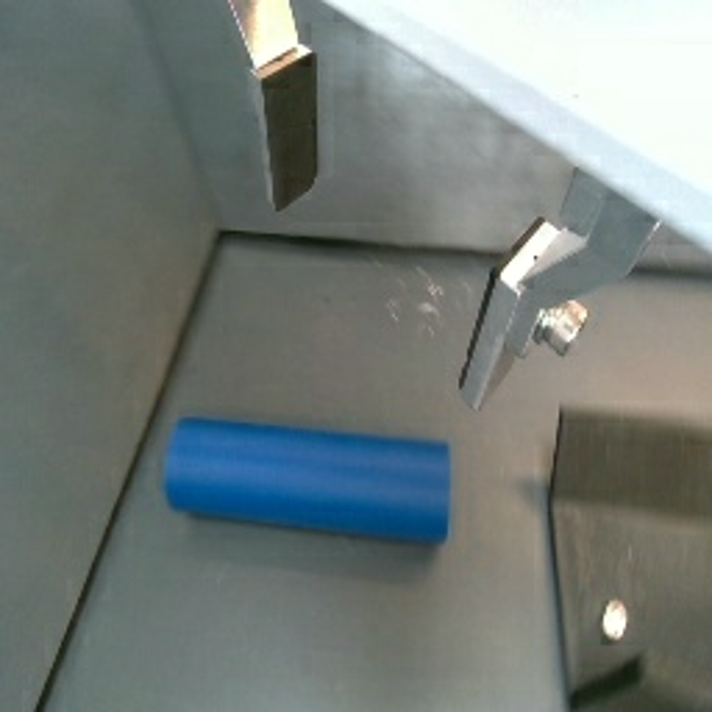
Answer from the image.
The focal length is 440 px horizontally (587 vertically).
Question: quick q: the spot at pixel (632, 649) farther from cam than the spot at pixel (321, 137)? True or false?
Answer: False

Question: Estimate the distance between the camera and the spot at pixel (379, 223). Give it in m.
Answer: About 0.341 m

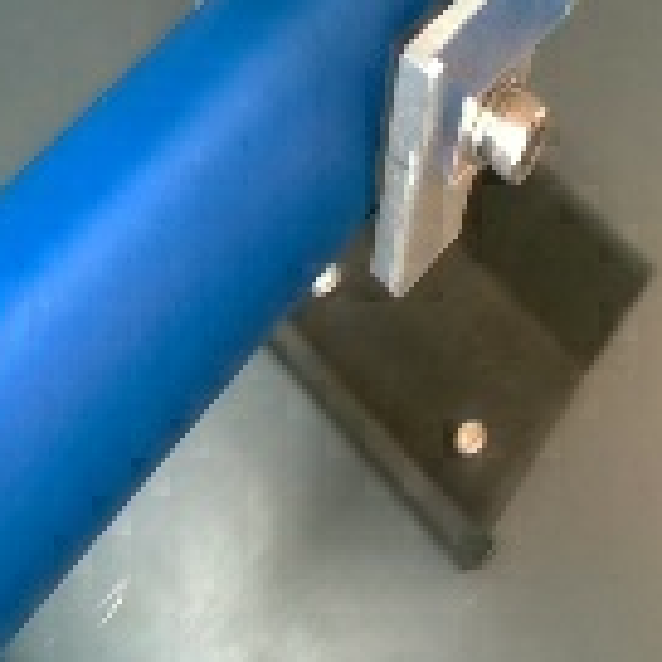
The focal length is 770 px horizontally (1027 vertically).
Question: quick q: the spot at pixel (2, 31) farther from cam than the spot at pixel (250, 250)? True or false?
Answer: True

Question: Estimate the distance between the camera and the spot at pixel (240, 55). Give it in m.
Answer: About 0.123 m

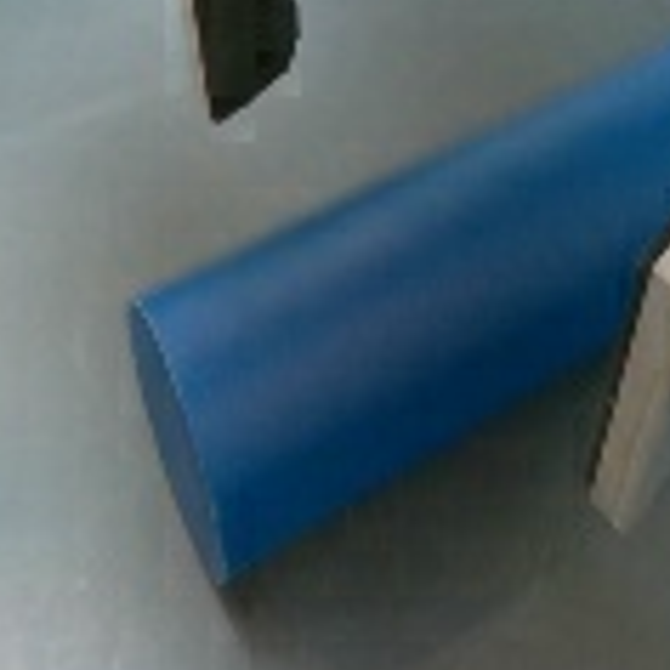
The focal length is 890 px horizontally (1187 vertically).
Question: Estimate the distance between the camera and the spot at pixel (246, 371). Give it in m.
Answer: About 0.140 m

